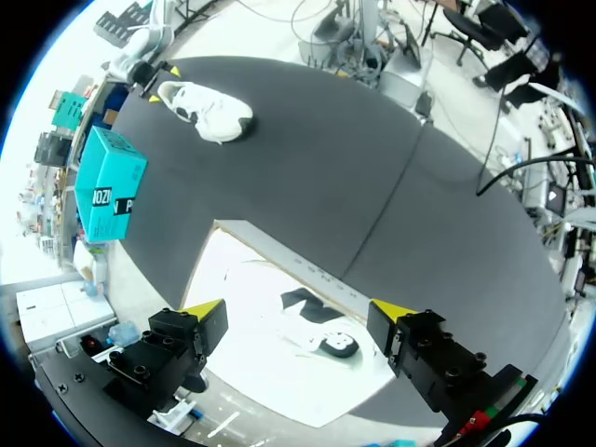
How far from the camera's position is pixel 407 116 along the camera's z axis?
0.304m

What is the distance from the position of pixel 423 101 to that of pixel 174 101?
1370 millimetres

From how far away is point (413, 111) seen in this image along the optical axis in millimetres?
890

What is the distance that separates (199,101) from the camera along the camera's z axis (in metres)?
0.302

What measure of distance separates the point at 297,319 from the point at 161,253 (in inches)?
16.10

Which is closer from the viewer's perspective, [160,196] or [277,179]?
[277,179]

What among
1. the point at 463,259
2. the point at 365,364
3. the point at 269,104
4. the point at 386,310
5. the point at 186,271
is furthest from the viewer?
the point at 186,271

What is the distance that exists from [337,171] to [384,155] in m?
0.095

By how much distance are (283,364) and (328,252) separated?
0.681 ft

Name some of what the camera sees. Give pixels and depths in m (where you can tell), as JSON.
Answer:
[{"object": "teal box", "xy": [110, 186]}, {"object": "boxed shoe", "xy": [321, 331], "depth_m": 0.246}]

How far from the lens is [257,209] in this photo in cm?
36.8

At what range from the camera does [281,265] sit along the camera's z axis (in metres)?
0.262

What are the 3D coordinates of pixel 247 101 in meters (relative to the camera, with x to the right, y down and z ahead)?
(-0.118, -0.292, 0.371)

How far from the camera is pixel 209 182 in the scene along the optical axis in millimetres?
391

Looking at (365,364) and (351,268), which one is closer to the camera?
(365,364)

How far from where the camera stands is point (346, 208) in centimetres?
33.4

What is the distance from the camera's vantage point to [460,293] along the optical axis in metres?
0.286

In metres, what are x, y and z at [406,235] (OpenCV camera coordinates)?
(0.191, 0.012, 0.313)
